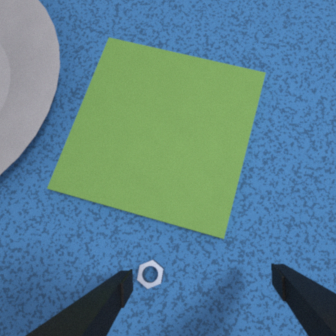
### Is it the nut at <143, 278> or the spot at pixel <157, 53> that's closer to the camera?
nut at <143, 278>

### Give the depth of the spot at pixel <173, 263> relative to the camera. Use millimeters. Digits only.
172

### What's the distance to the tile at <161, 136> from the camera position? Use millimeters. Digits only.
187

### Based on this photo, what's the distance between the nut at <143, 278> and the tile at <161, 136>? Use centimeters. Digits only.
8.1

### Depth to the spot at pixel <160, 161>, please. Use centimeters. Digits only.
18.3

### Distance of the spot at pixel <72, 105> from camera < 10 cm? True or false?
false

